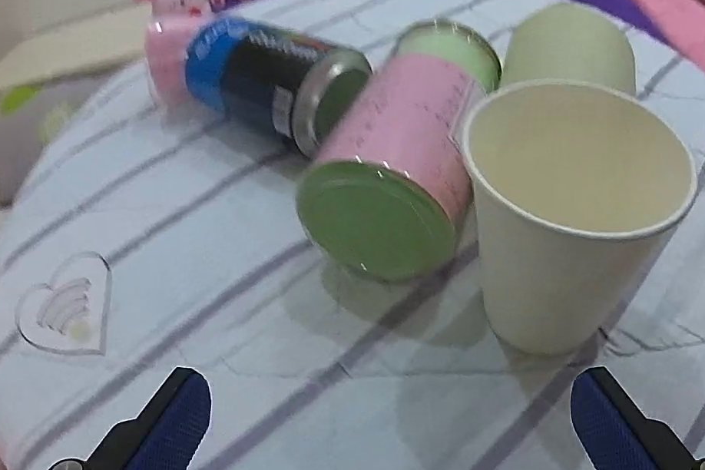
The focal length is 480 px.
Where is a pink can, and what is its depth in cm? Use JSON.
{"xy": [382, 197], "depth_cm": 16.9}
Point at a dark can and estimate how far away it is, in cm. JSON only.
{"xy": [276, 80], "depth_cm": 23.1}
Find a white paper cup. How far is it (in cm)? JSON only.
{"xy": [579, 177], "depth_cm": 16.4}
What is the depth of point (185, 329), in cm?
19.2
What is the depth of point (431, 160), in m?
0.17
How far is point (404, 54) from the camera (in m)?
0.22
